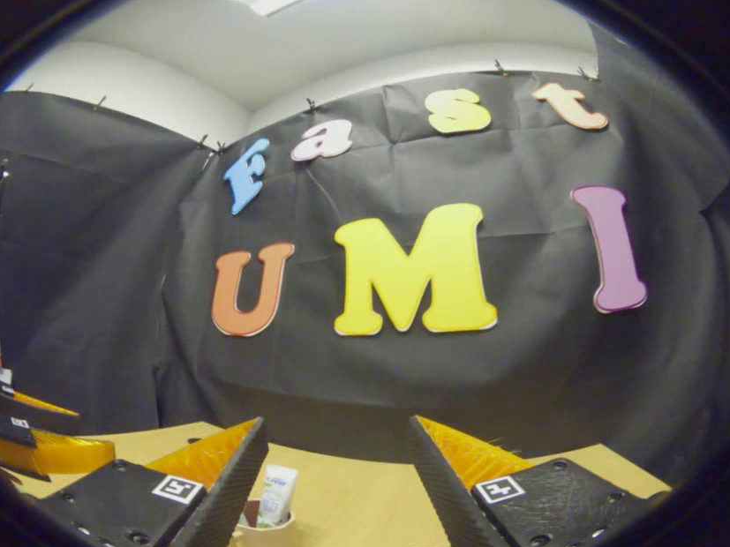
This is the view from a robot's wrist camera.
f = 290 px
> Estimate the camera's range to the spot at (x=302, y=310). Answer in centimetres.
~71.0 cm
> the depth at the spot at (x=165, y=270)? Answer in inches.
~38.3 in
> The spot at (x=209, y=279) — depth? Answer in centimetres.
~91.6 cm
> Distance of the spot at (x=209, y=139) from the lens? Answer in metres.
~1.346 m
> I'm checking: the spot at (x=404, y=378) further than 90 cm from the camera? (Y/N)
N
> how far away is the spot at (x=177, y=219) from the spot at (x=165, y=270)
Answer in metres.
~0.295 m
